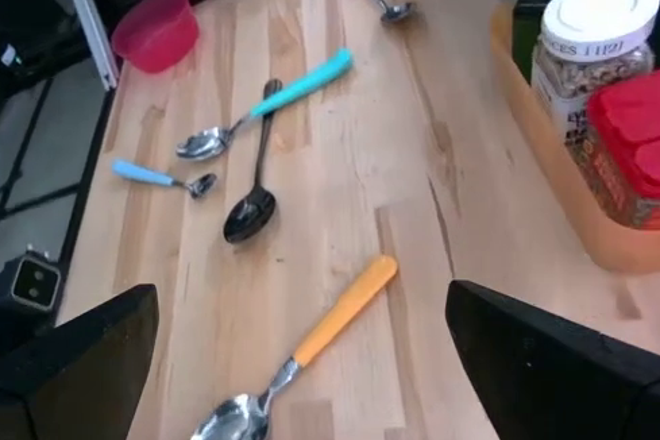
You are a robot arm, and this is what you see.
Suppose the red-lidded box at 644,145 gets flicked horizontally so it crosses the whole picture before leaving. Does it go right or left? left
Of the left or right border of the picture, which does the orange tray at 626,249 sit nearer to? right
